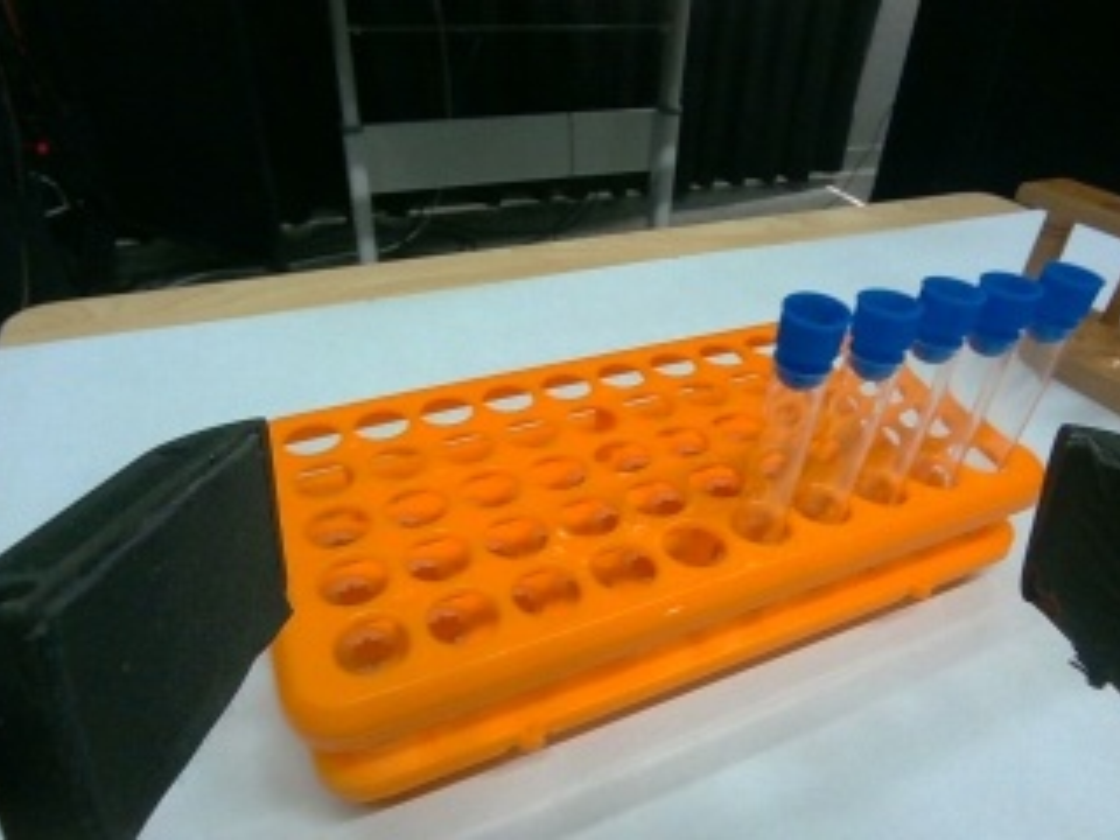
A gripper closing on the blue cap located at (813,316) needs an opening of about 1.5 cm.
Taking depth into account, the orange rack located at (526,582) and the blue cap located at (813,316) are 10.0 cm apart.
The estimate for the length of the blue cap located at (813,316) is 2.4 cm.
